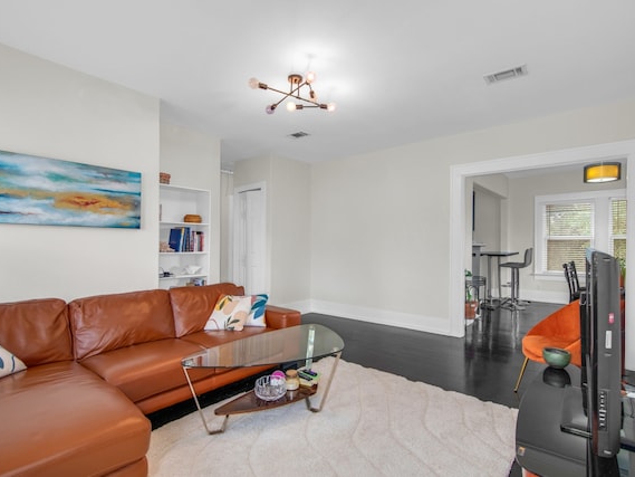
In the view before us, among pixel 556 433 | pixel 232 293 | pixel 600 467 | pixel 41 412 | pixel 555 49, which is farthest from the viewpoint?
pixel 232 293

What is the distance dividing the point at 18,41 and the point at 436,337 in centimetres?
493

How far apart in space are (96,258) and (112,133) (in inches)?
44.7

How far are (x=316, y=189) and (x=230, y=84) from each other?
3.10m

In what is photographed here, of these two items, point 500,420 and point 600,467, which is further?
point 500,420

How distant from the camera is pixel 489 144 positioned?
14.1 ft

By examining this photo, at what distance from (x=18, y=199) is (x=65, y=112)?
0.82 metres

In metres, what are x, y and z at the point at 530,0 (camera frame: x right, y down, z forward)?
(1.25, -1.40, 2.10)

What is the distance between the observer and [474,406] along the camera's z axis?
2548 millimetres

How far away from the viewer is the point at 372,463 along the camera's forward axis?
1.90 metres

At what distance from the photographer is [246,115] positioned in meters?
3.92

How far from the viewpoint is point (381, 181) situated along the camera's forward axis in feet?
17.5

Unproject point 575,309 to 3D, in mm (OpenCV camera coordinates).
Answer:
(2049, 568, 2840)

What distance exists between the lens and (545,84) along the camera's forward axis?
10.3 feet

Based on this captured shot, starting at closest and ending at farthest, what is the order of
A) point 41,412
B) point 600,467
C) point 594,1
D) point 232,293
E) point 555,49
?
point 600,467 < point 41,412 < point 594,1 < point 555,49 < point 232,293

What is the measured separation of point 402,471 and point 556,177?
23.8ft

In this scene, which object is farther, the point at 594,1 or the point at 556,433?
the point at 594,1

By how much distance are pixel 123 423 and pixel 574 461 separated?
172 cm

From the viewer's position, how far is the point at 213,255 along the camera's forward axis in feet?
14.4

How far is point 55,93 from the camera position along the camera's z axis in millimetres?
2860

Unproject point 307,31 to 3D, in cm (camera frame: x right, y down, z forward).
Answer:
(-7, -140, 240)

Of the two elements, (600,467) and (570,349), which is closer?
(600,467)

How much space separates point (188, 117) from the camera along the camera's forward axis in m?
3.98
